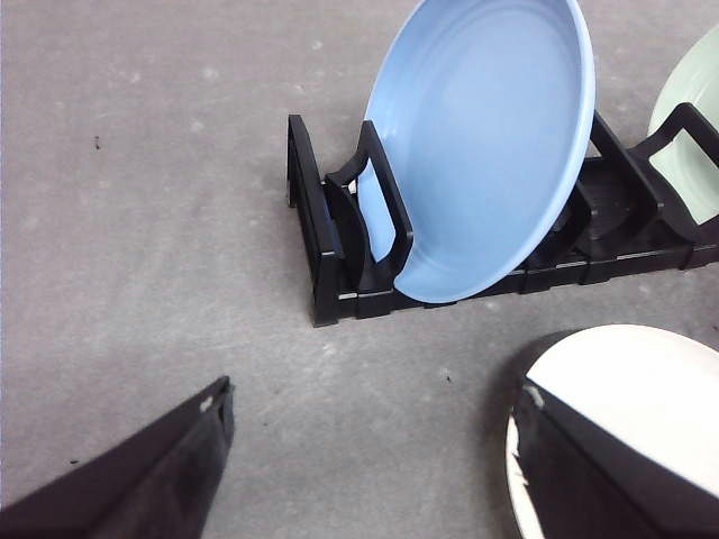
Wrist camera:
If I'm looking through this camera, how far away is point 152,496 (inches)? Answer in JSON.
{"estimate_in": 3.3}

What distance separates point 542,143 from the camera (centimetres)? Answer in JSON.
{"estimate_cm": 26.3}

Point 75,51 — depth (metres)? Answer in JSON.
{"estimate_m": 0.472}

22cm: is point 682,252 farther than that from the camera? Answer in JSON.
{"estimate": true}

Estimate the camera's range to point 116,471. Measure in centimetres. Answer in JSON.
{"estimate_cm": 8.2}

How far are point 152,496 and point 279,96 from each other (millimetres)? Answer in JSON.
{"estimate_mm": 441}

